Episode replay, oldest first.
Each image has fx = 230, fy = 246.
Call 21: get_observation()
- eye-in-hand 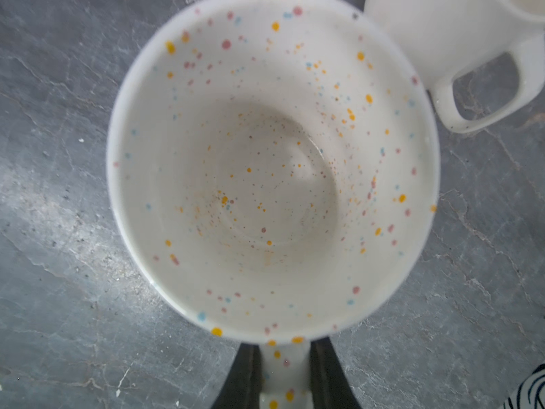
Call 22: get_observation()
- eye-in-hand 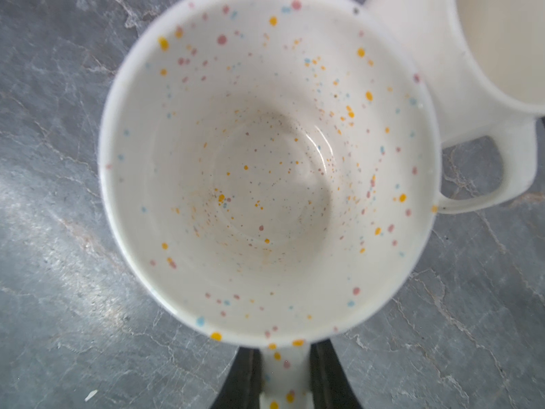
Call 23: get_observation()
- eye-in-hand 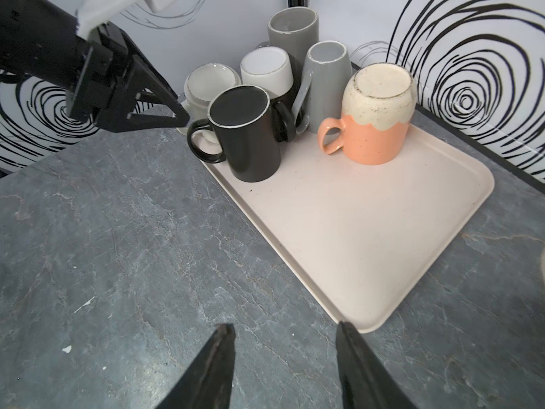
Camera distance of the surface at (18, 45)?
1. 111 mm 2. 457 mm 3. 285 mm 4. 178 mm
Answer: 4
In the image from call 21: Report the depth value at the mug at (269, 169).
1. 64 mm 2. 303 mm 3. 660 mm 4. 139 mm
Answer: 4
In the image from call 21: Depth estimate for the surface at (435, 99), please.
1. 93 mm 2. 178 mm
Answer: 2
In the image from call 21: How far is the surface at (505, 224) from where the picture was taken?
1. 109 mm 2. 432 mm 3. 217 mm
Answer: 3
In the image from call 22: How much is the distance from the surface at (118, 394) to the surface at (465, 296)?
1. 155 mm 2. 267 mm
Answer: 2
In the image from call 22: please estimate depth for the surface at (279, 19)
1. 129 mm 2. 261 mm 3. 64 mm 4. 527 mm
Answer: 3
